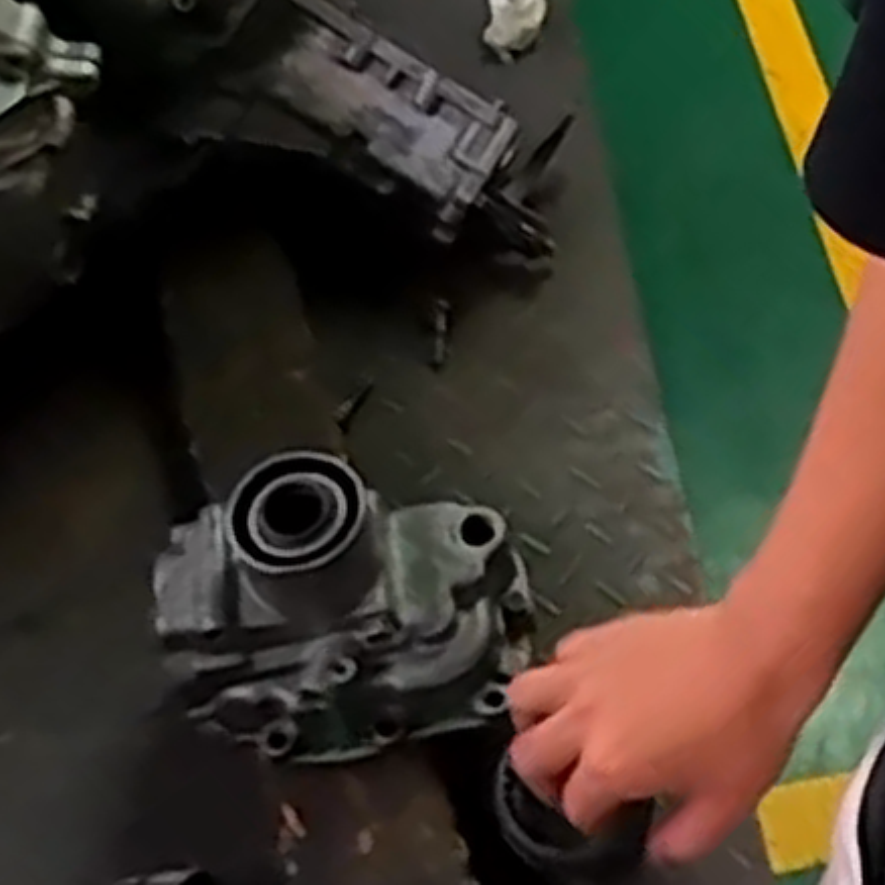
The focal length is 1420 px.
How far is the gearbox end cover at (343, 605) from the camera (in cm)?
69.2
